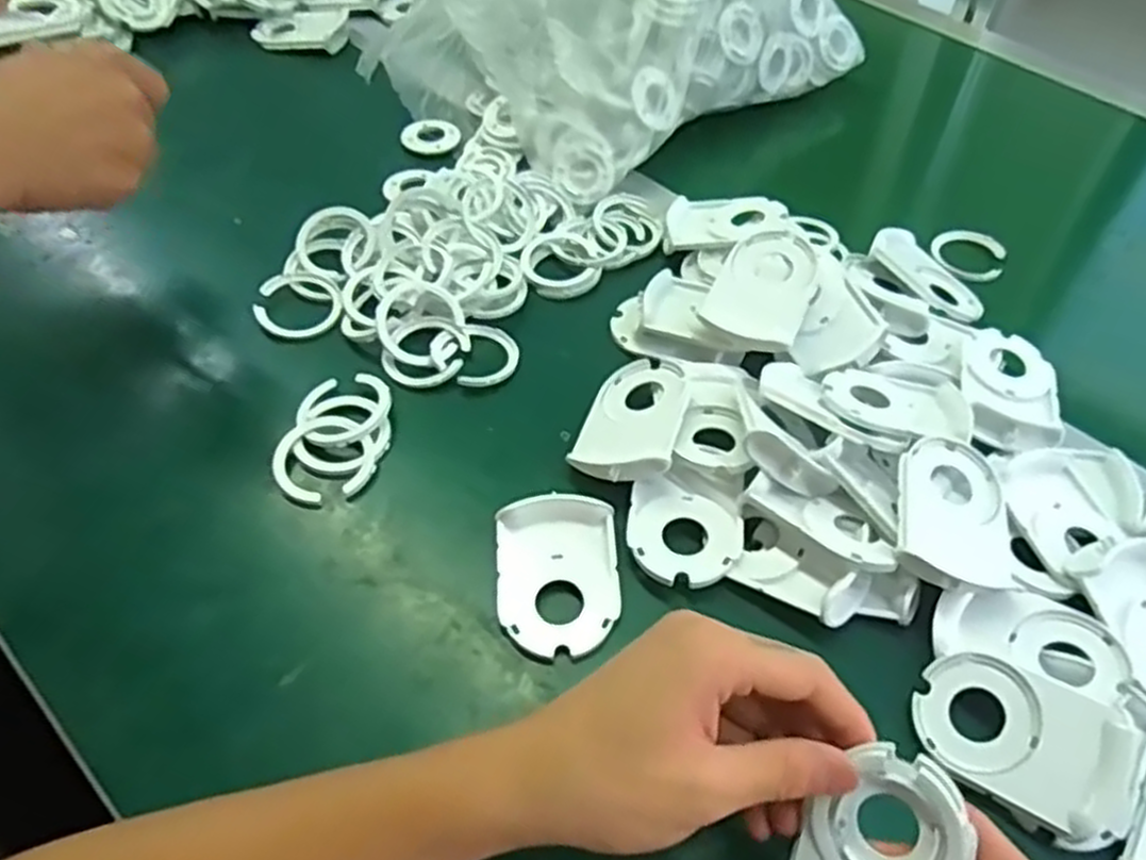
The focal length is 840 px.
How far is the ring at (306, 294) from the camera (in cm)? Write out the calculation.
Edge pixels: (252, 306), (342, 306)
Actual span ≈ 5.6 cm
Span in pixels = 342 - 252 = 90 px
Depth = focal length · actual span / span in pixels = 840 · 5.6 / 90 = 52.3 cm
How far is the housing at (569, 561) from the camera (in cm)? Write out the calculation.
Edge pixels: (553, 493), (553, 659)
Actual span ≈ 8.1 cm
Span in pixels = 659 - 493 = 166 px
Depth = focal length · actual span / span in pixels = 840 · 8.1 / 166 = 41.0 cm
